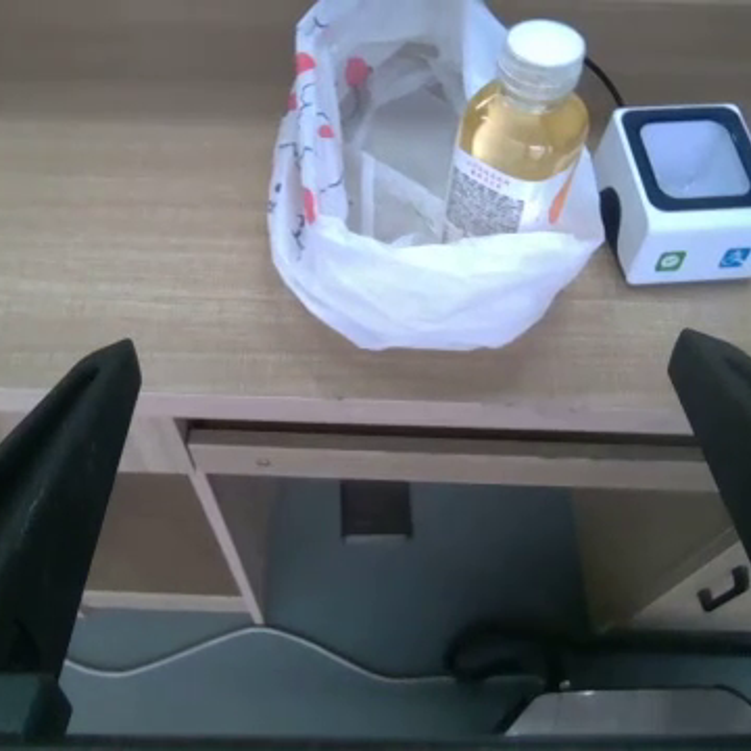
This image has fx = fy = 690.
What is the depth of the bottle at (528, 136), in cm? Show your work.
Physical size ≈ 6.3 cm
Opposite edges: (461, 123), (582, 147)
Size in pixels = √((582 − 461)² + (147 − 123)²) = 123 px
Distance from the camera = focal length × physical size ÷ size in pixels = 690 × 6.3 ÷ 123 = 35.3 cm
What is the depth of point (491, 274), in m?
0.35
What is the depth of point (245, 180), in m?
0.52
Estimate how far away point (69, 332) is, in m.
0.44
